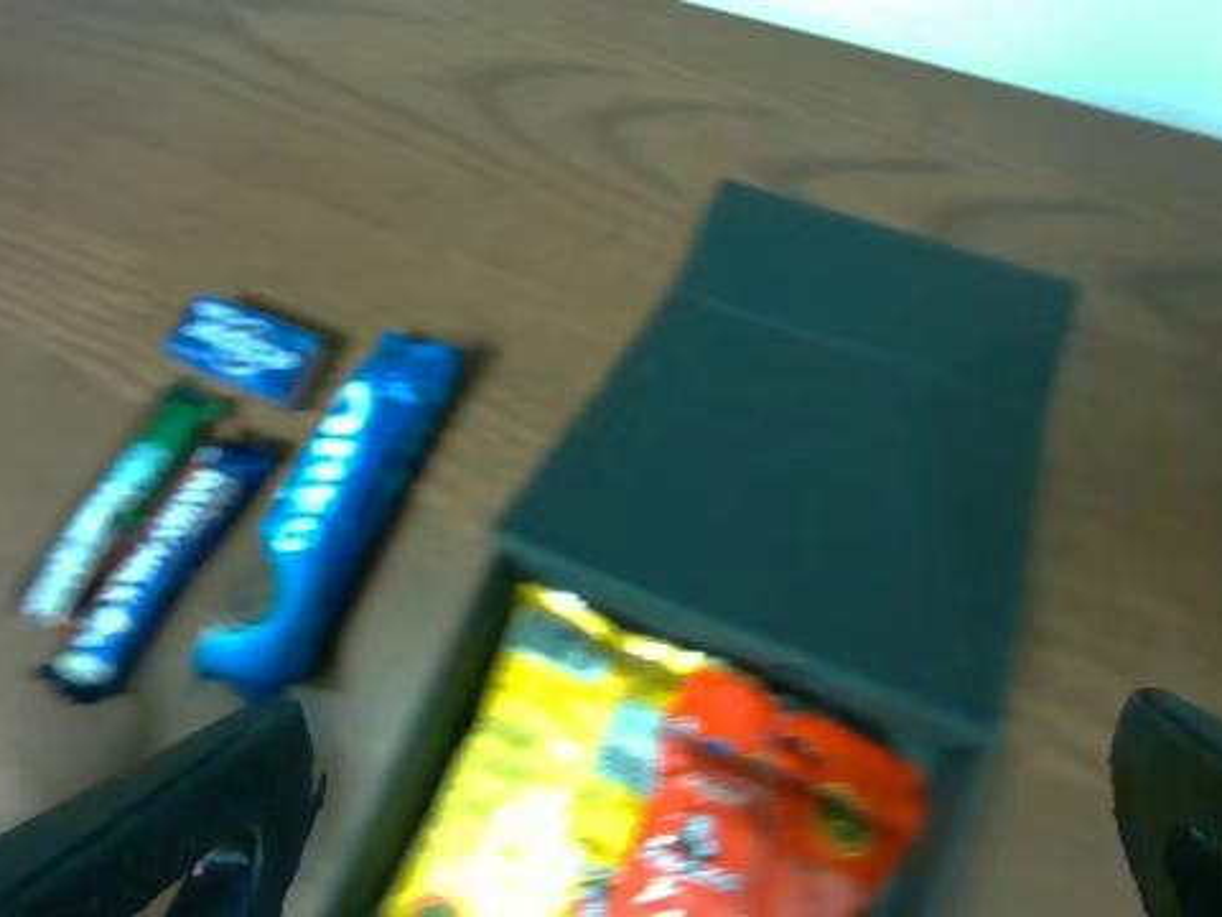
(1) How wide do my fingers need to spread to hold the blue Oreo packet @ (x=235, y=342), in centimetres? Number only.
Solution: 4.0
